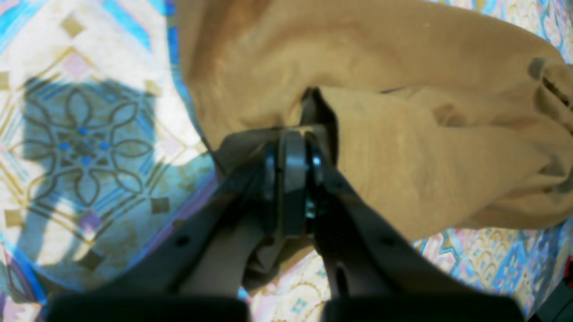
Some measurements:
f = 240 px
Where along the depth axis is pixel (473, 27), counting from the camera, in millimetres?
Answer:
183 mm
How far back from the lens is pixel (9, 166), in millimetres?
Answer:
90 mm
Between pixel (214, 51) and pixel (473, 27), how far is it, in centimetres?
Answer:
19.6 cm
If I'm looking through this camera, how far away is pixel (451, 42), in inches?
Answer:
7.1 in
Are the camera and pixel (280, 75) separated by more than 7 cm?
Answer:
Yes
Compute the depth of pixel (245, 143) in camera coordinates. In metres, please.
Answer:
0.115 m
